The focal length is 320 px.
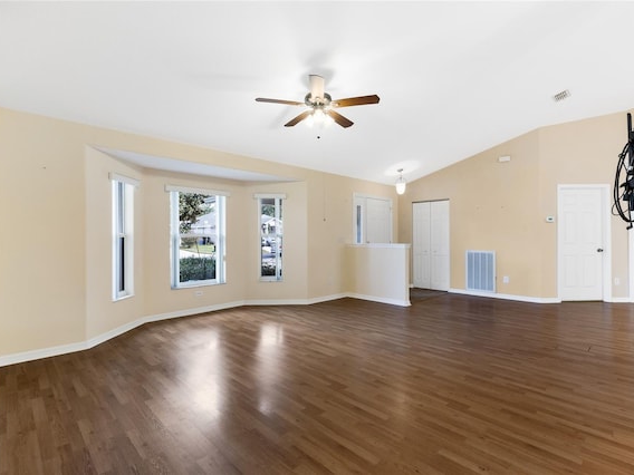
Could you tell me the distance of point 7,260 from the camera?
3.42 meters

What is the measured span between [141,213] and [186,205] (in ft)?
2.45

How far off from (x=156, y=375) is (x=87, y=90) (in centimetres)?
282

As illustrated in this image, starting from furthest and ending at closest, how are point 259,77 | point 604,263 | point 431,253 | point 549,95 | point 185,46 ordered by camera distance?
point 431,253 → point 604,263 → point 549,95 → point 259,77 → point 185,46

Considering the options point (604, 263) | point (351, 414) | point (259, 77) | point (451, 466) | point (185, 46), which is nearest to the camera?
point (451, 466)

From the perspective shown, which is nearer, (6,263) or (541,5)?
(541,5)

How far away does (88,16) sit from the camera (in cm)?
241

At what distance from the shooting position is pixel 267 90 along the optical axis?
3572 mm

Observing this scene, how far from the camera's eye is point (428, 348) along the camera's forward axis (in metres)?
3.65

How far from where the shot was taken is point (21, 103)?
11.0 feet

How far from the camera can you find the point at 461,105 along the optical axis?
4544 millimetres

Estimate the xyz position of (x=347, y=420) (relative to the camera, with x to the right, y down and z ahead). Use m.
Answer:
(0.22, 1.28, 2.25)

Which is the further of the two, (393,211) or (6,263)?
(393,211)

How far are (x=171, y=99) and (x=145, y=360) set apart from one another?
278 centimetres

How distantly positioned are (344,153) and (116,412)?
15.4 ft

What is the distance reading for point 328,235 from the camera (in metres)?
6.51

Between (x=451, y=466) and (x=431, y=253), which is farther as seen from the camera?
(x=431, y=253)

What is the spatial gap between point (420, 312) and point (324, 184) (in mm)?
3000

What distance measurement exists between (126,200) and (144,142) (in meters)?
0.96

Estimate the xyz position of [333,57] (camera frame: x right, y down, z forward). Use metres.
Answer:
(0.16, -1.73, 3.10)

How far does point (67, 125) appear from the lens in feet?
12.2

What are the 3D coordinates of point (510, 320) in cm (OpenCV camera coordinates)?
(292, 125, 473)

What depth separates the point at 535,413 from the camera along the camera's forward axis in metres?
2.26
